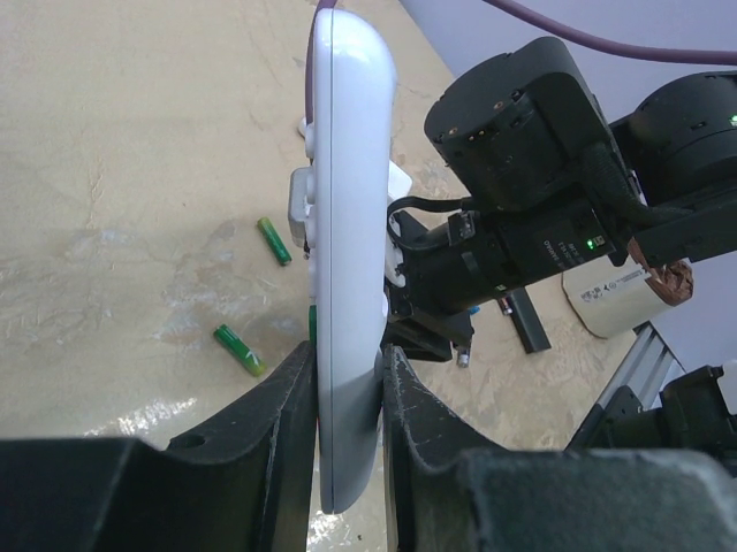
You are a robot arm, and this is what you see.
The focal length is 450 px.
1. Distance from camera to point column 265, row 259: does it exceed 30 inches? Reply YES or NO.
NO
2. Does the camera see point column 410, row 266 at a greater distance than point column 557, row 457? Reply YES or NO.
YES
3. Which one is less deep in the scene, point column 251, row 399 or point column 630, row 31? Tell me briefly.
Point column 251, row 399, it seems.
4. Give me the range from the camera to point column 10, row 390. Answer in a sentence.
The depth is 9.2 inches.
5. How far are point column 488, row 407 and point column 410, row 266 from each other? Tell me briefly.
Best guess: 8.7 inches.
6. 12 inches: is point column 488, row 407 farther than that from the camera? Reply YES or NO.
YES
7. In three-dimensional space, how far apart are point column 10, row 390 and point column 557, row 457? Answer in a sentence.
It's about 11.5 inches.
